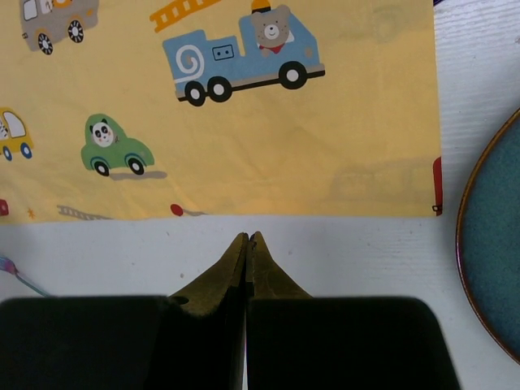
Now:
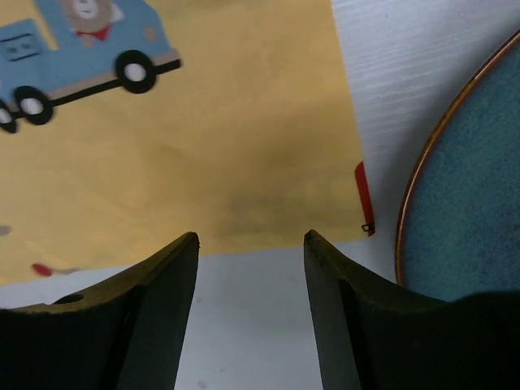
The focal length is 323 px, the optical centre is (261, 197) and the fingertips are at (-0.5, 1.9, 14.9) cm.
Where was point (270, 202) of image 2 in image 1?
[365, 178]
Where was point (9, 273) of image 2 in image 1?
[151, 208]
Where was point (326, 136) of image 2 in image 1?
[416, 135]
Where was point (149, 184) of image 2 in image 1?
[278, 154]
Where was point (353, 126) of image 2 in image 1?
[437, 130]
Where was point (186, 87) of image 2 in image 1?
[324, 89]
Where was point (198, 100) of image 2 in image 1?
[330, 99]
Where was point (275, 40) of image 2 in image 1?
[391, 65]
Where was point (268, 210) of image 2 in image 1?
[362, 185]
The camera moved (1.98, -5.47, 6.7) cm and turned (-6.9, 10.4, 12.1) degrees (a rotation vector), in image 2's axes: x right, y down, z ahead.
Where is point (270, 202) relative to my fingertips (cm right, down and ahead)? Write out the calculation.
In image 1: (365, 178)
Lens distortion: small
Corrected for the turn = (365, 178) rotated by (6.9, -10.4, -12.1) degrees = (295, 125)
Disparity in y = 125 - 202 = -77 px
Pixels from centre = 125 - 197 = -72 px
Depth = (focal length · move down - pixels from centre · move ahead) / disparity = (323 · (-5.47) - (-72) · 6.7) / (-77) = (-1766.81 - (-482.4)) / (-77) = -1284.41 / (-77) = 16.7 cm
Right of the camera = (x - centre x) · depth / focal length = (270 - 261) · 16.7 / 323 = 0.5 cm
Down from the camera = (y - centre y) · depth / focal length = (202 - 197) · 16.7 / 323 = 0.3 cm
Offset = (right, down, depth) - fingertips = (0.5, 0.3, 16.7) - (-0.5, 1.9, 14.9) = (1.0, -1.6, 1.8) cm
If I closed now, would that point be between the fingertips? no
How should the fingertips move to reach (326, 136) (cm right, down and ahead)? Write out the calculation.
In image 1: (416, 135)
Lens distortion: small
Corrected for the turn = (416, 135) rotated by (6.9, -10.4, -12.1) degrees = (334, 74)
Disparity in y = 74 - 136 = -62 px
Pixels from centre = 74 - 197 = -123 px
Depth = (focal length · move down - pixels from centre · move ahead) / disparity = (323 · (-5.47) - (-123) · 6.7) / (-62) = (-1766.81 - (-824.1)) / (-62) = -942.71 / (-62) = 15.2 cm
Right of the camera = (x - centre x) · depth / focal length = (326 - 261) · 15.2 / 323 = 3.1 cm
Down from the camera = (y - centre y) · depth / focal length = (136 - 197) · 15.2 / 323 = -2.9 cm
Offset = (right, down, depth) - fingertips = (3.1, -2.9, 15.2) - (-0.5, 1.9, 14.9) = (3.6, -4.8, 0.3) cm
If I closed now, would that point be between the fingertips? no
